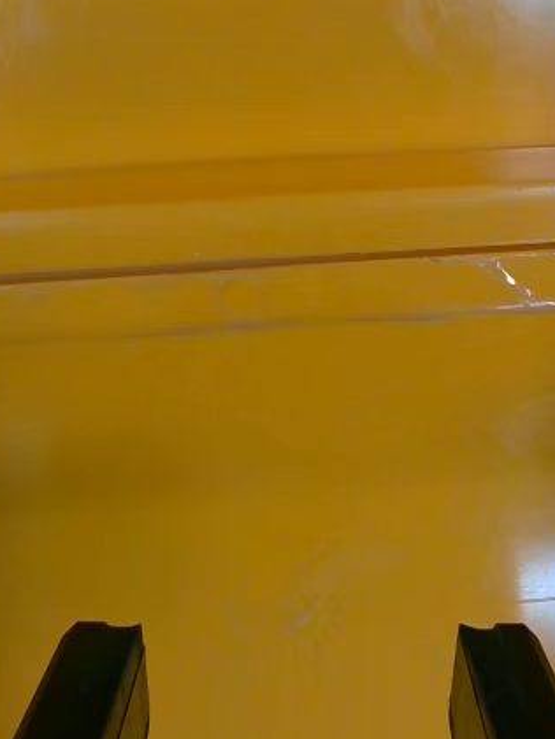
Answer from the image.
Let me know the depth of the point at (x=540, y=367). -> Approximately 0.244 meters
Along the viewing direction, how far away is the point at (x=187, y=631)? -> Approximately 0.281 meters
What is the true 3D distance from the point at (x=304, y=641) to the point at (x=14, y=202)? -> Approximately 0.200 meters
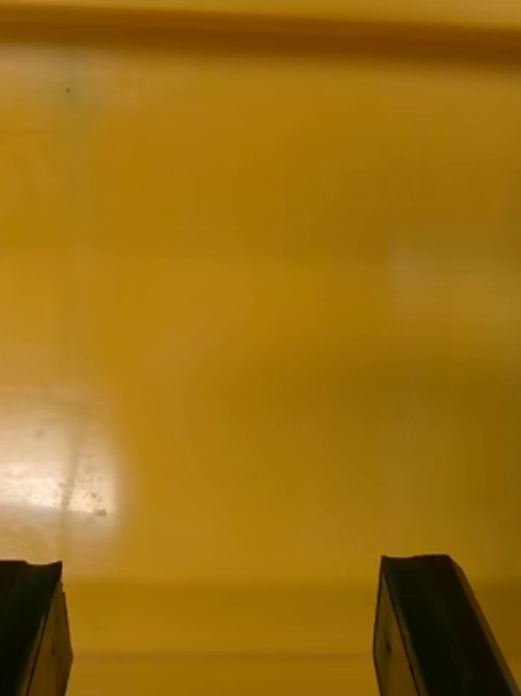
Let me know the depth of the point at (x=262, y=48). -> Approximately 0.218 meters
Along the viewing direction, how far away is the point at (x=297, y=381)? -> Approximately 0.273 meters
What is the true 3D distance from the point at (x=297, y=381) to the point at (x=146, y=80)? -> Approximately 0.124 meters
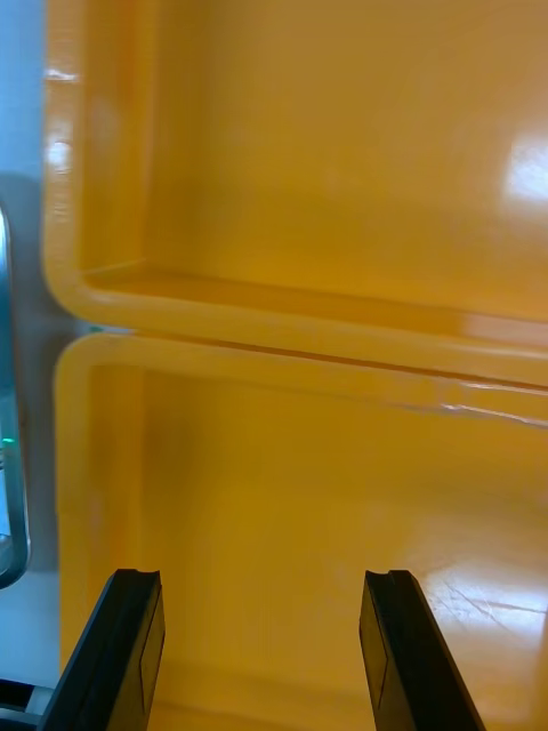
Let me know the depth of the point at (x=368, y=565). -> Approximately 0.280 meters
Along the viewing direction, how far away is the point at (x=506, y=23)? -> Approximately 0.205 meters
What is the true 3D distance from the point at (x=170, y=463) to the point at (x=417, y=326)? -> Approximately 0.167 meters
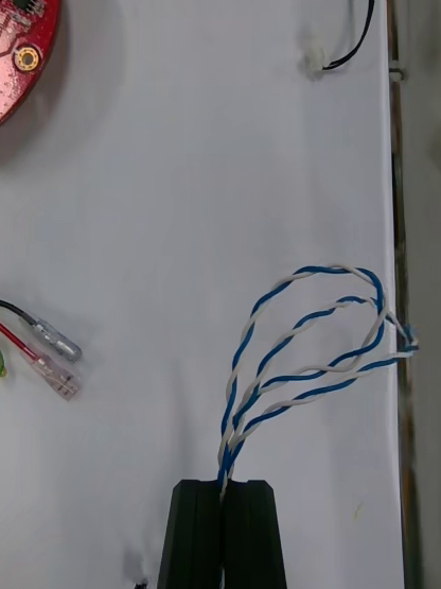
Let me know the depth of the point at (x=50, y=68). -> Approximately 0.125 meters
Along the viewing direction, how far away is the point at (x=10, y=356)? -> Approximately 0.137 meters
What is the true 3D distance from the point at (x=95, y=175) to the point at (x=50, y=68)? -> Approximately 0.034 meters
